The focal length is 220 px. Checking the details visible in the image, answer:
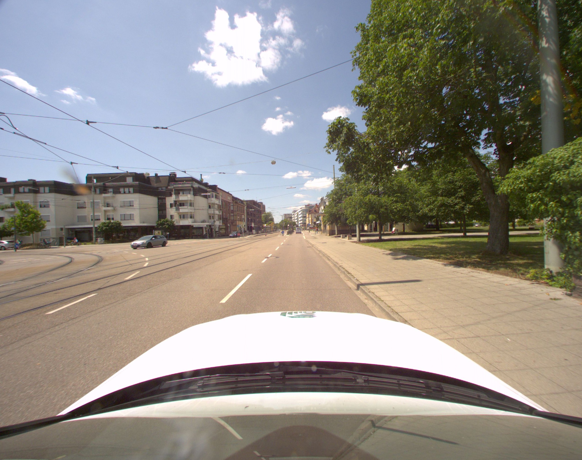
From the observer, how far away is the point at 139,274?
8592 millimetres

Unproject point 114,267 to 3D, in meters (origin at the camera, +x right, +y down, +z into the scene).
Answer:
(-8.92, 1.89, 10.74)

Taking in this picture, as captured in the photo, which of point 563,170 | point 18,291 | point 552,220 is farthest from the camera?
point 18,291

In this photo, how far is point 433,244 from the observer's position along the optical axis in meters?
13.8

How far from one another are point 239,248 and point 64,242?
35.9m

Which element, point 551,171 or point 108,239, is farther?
point 108,239

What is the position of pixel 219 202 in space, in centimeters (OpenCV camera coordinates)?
(-2115, -722, 6111)

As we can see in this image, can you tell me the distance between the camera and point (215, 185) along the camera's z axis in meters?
63.5

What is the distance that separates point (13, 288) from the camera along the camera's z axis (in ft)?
22.8

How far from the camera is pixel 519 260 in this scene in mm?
7141

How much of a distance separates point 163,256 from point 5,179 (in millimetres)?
61463

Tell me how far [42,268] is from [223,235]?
2176 inches

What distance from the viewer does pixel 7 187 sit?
42.5 metres

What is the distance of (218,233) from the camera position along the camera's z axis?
6173 centimetres

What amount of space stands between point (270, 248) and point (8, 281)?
523 inches

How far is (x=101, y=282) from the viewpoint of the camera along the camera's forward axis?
7.55m

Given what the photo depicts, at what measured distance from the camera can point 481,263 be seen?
6862mm

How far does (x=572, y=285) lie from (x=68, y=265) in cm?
1933

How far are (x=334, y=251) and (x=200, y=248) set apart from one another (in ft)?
45.0

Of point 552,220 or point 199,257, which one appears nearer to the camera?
point 552,220

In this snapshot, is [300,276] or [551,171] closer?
[551,171]

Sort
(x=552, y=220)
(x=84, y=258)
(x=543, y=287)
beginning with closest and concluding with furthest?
(x=552, y=220)
(x=543, y=287)
(x=84, y=258)

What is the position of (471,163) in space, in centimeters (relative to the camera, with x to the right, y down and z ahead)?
(734, -269, 907)
